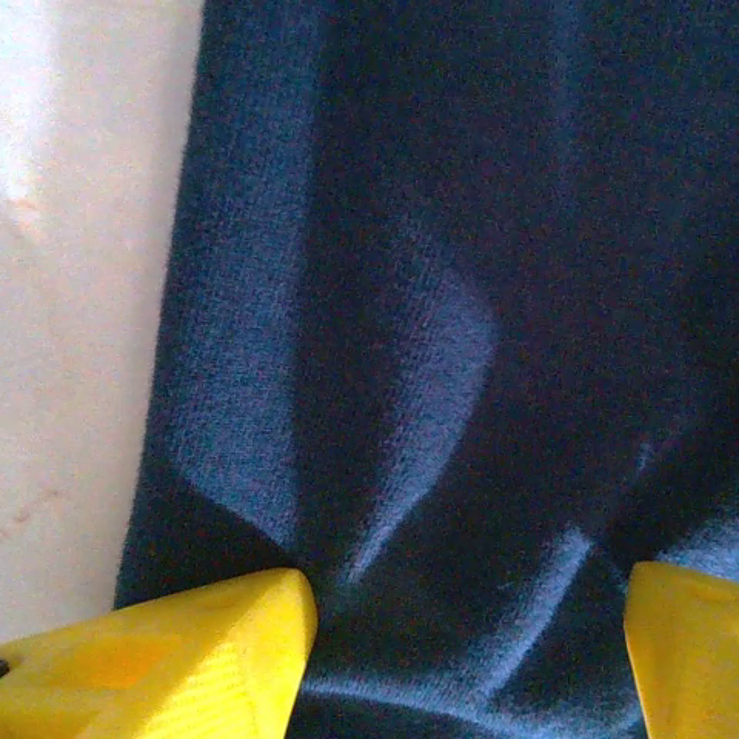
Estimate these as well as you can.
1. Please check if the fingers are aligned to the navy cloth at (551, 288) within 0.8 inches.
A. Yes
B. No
B
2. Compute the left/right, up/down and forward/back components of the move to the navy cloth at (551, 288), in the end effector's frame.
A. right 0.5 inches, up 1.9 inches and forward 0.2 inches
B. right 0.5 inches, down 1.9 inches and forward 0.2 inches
A
